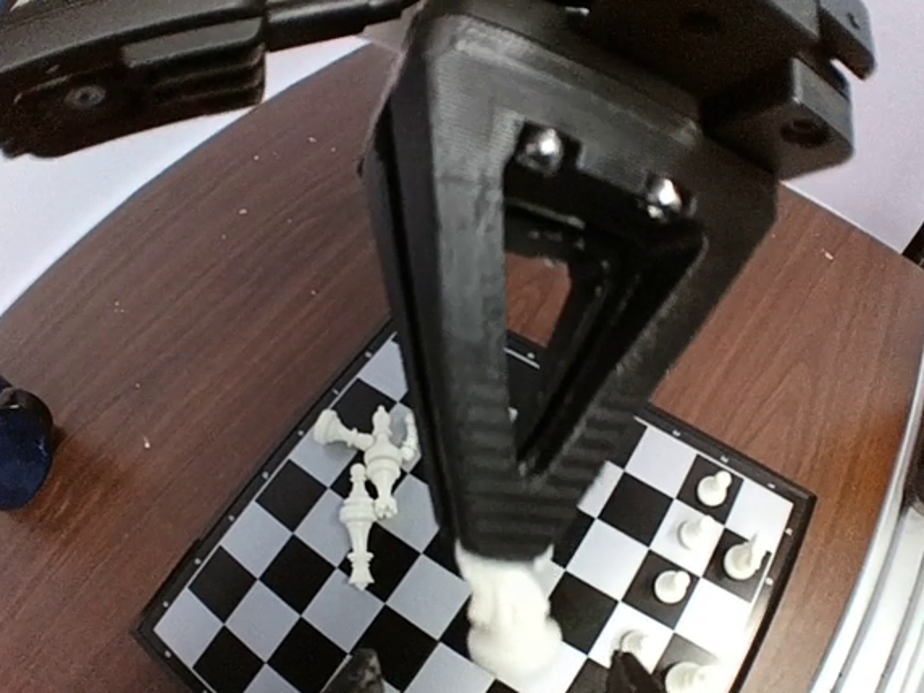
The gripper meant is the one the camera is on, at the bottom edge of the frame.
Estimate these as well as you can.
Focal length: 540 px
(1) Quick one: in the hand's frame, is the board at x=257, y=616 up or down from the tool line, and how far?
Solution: In the gripper frame, the vertical correction needed to align with the board at x=257, y=616 is 11.8 centimeters down.
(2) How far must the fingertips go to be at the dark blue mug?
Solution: It's 36.8 centimeters.
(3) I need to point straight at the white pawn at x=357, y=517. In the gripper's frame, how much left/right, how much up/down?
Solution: Move 6.7 centimeters to the left and 7.4 centimeters down.
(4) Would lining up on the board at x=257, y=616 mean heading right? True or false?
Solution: False
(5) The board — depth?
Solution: It's about 24.7 centimeters away.
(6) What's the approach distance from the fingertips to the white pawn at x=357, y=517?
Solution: Close to 14.6 centimeters.
